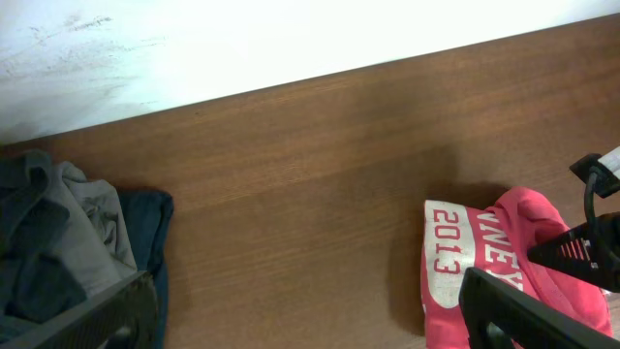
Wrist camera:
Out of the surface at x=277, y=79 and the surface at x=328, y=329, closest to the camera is the surface at x=328, y=329.
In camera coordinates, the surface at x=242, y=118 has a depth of 44.5 cm.
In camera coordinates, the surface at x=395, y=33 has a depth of 42.1 cm.
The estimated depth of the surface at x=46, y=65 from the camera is 30.8 cm.
